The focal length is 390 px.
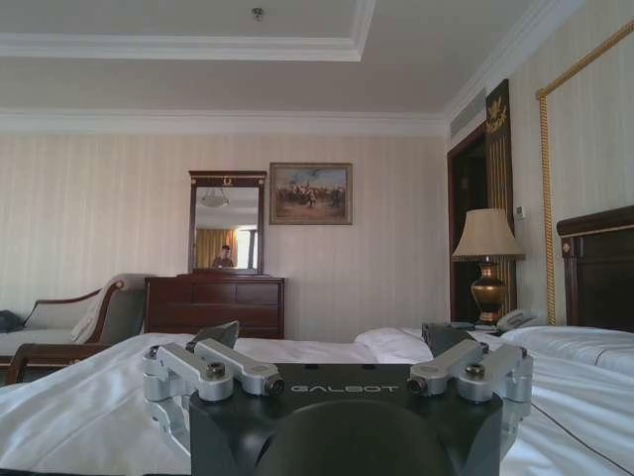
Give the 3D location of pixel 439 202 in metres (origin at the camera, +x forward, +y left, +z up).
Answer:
(3.767, -1.225, 0.371)

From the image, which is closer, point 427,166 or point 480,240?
point 480,240

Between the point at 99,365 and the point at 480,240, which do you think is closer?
the point at 99,365

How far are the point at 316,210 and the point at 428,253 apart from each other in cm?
114.7

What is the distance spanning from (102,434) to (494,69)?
317.1cm

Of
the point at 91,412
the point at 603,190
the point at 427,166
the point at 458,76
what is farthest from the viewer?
the point at 427,166

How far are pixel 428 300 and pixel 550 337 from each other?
2.16 meters

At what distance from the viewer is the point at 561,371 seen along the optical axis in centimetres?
86.2

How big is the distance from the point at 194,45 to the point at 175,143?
118.3 centimetres

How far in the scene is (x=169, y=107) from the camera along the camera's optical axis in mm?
3668

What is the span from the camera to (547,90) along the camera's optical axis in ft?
7.20

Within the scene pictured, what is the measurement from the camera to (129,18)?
2548 millimetres

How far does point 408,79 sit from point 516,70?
0.85m

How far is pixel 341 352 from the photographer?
1.47 metres

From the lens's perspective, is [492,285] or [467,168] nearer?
[492,285]

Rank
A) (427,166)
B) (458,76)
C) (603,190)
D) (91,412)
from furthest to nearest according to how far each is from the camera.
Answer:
(427,166), (458,76), (603,190), (91,412)

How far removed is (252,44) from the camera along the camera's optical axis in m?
2.81

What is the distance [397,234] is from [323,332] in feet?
3.83

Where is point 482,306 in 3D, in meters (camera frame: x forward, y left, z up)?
(2.415, -1.060, -0.412)

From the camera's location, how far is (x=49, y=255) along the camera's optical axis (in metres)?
3.63

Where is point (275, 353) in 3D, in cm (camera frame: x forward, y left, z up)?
(139.1, 13.3, -40.4)

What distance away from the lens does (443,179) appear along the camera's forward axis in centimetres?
378.9

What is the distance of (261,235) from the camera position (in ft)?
12.03
